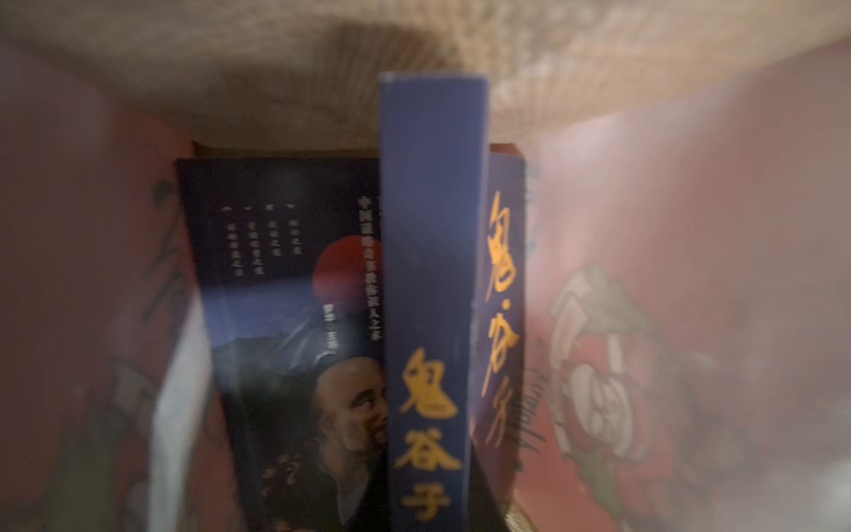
Along the hand's own axes, what displacement gets it to the dark portrait book seen at column 282, row 218 in centimetres? Round it. Don't use digits.
Left five centimetres, up five centimetres and forward four centimetres
